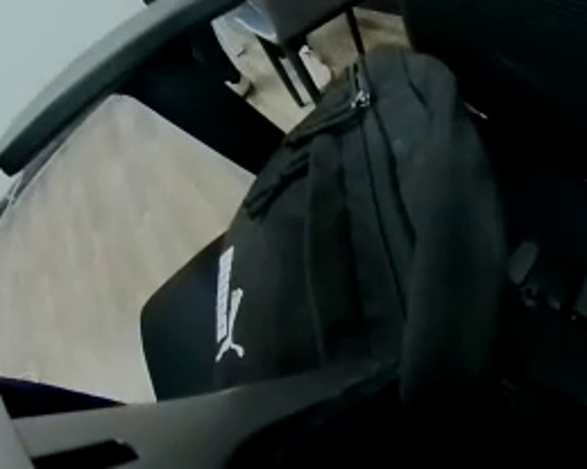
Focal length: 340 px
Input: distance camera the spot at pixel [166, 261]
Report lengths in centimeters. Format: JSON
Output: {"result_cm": 125.9}
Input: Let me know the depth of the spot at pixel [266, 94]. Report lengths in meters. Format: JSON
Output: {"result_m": 1.349}
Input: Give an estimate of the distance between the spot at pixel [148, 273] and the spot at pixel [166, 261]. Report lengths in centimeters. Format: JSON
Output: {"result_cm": 9.1}
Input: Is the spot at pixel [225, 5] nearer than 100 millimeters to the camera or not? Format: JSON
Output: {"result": false}
